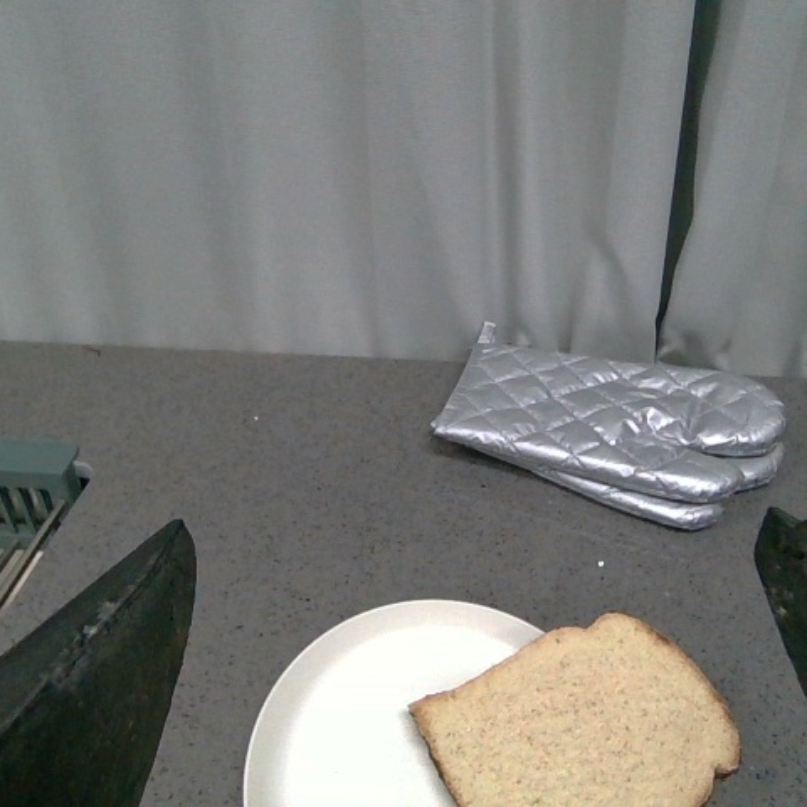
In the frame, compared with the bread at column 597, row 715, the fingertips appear higher.
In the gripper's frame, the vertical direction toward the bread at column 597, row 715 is down.
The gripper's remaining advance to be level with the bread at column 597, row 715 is 128 mm.
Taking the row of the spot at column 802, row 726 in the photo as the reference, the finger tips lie above it.
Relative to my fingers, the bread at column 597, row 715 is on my right.
